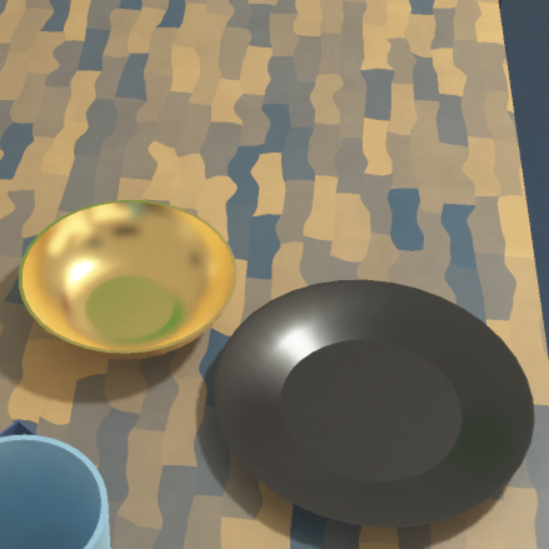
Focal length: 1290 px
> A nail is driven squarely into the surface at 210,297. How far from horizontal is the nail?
48°.
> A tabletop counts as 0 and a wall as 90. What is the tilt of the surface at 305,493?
21°.
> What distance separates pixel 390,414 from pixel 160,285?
0.226 meters.
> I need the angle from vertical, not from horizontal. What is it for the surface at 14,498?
0°.
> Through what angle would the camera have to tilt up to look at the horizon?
44°.
